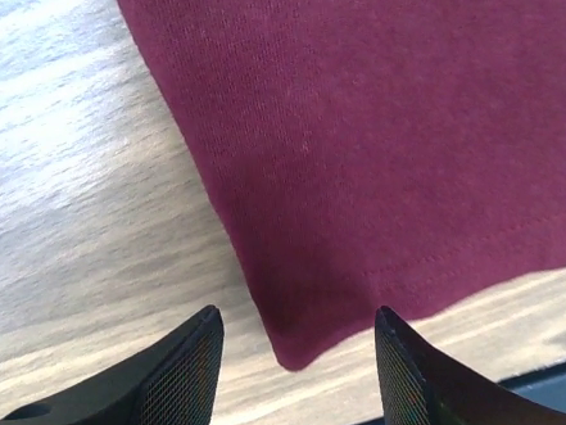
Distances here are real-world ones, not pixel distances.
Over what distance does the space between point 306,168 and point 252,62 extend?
2.9 cm

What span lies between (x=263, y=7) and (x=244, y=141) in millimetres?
31

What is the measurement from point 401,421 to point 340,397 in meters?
0.10

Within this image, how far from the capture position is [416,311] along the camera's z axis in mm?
158

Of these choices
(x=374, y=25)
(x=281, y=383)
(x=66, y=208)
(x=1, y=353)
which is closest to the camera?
(x=374, y=25)

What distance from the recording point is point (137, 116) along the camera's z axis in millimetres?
121

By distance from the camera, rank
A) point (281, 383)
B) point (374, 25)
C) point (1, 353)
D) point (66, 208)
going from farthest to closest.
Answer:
point (281, 383) → point (1, 353) → point (66, 208) → point (374, 25)

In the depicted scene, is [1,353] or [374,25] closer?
[374,25]

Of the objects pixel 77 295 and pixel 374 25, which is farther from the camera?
pixel 77 295

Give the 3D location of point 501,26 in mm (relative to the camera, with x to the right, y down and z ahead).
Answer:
(49, -42, 114)

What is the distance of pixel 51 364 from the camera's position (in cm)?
16.4

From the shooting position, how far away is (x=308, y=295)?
5.90 inches

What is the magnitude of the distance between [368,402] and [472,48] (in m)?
0.14

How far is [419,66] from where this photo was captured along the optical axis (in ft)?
0.38

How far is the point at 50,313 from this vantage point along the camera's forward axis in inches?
5.99

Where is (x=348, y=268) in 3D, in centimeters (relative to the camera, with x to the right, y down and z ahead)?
(1.9, 1.7, 14.6)

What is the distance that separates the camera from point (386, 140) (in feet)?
0.41

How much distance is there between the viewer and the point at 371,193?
0.438 ft

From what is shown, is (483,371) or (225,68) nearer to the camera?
(225,68)

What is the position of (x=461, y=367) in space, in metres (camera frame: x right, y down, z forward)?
(0.034, 0.030, 0.093)

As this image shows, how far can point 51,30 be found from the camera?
0.359ft

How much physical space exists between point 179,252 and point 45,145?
0.141 ft

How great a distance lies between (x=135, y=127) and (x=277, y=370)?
99 mm
